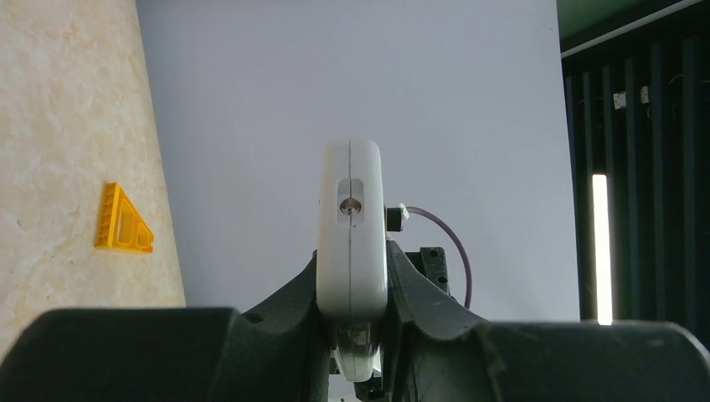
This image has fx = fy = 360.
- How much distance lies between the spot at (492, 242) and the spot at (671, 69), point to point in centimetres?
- 198.9 cm
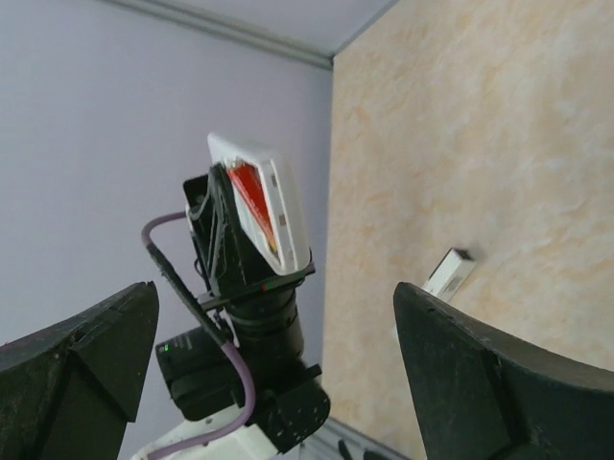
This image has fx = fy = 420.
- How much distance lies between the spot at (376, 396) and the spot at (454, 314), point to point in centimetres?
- 57.3 cm
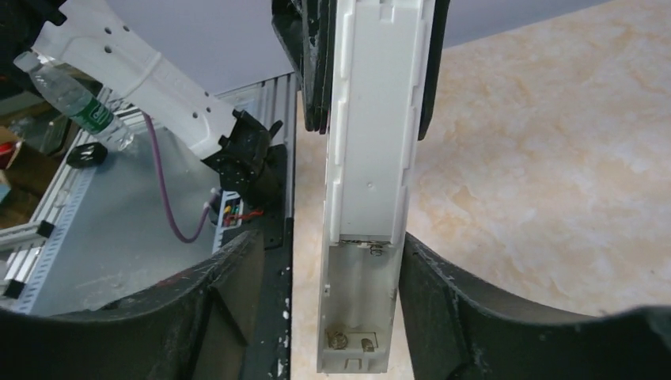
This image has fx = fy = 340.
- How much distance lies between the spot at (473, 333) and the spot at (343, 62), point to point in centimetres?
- 7.9 cm
